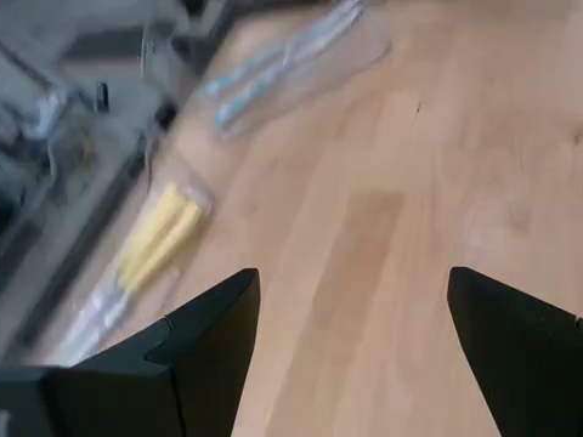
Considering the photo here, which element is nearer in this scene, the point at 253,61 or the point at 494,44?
the point at 494,44

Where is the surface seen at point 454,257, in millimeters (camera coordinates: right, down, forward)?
(116, 28, 271)

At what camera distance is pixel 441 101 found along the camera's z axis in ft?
1.140

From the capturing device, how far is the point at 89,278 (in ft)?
1.478

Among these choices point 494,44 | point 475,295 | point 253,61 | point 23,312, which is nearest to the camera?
point 475,295

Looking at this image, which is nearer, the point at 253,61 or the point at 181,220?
the point at 181,220

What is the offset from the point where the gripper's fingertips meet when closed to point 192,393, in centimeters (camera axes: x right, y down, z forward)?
(-3.3, 0.9, -4.2)

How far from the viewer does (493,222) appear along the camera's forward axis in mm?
270

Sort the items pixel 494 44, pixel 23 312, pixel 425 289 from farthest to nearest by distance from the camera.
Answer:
pixel 23 312 → pixel 494 44 → pixel 425 289

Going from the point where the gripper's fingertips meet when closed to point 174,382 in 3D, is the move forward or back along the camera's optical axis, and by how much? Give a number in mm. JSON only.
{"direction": "back", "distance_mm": 49}

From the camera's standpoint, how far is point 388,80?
0.393 meters

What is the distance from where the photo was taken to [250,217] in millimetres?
385

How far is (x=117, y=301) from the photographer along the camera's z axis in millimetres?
401

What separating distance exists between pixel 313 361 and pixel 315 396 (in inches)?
0.93

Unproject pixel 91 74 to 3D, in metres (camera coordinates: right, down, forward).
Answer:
(-1.486, -1.074, 3.025)

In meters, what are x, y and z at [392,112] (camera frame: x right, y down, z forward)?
(0.096, -0.101, 0.369)

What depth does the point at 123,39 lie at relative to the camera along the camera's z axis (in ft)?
10.326

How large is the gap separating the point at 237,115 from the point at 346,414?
355mm

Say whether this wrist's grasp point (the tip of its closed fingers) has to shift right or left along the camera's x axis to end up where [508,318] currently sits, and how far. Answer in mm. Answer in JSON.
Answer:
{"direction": "right", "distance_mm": 26}

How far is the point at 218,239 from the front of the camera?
15.40 inches

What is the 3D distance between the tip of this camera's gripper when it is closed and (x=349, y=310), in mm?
189

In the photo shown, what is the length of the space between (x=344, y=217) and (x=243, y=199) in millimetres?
118

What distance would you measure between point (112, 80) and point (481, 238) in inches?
118.78

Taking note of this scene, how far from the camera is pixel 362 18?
460 mm

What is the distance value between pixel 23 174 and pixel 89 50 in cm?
135.7

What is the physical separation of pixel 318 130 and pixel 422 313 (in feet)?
0.715
